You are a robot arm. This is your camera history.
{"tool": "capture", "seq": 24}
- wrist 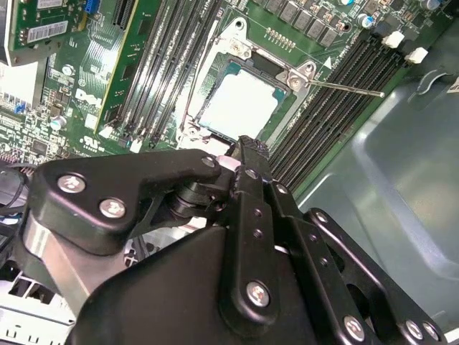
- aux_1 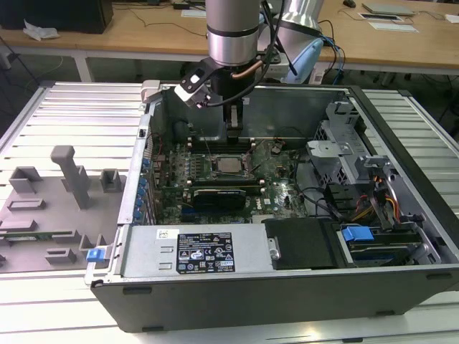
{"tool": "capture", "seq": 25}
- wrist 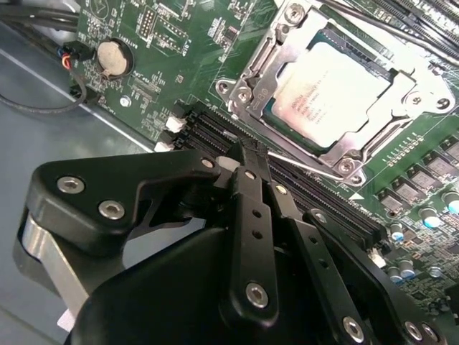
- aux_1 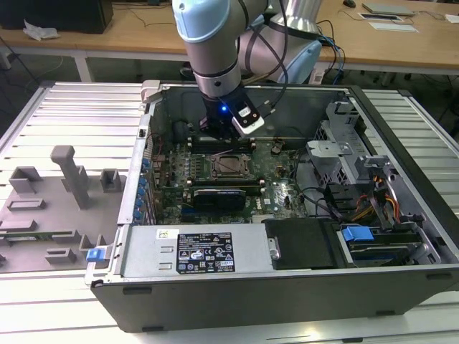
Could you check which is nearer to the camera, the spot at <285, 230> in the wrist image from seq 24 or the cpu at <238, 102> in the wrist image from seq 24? The spot at <285, 230> in the wrist image from seq 24
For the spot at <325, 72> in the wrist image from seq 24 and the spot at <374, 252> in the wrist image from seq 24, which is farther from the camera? The spot at <325, 72> in the wrist image from seq 24
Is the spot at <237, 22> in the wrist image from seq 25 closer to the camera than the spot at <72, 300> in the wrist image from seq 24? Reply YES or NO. NO
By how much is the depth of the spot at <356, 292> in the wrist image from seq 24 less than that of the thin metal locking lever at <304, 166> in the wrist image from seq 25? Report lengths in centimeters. 7.3 cm
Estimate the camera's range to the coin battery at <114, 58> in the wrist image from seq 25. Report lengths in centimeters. 16.8 cm
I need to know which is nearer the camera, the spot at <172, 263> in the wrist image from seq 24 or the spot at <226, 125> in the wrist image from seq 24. The spot at <172, 263> in the wrist image from seq 24
